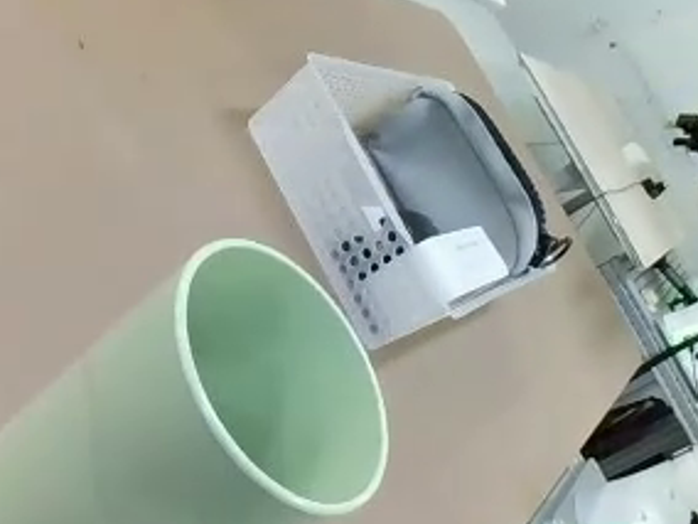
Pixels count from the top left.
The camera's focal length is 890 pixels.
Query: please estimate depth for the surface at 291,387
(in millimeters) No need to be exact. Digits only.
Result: 305
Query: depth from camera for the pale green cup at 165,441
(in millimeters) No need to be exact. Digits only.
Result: 227
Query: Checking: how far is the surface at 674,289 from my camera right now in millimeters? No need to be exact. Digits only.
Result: 2346
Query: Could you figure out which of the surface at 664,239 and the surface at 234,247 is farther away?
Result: surface at 664,239
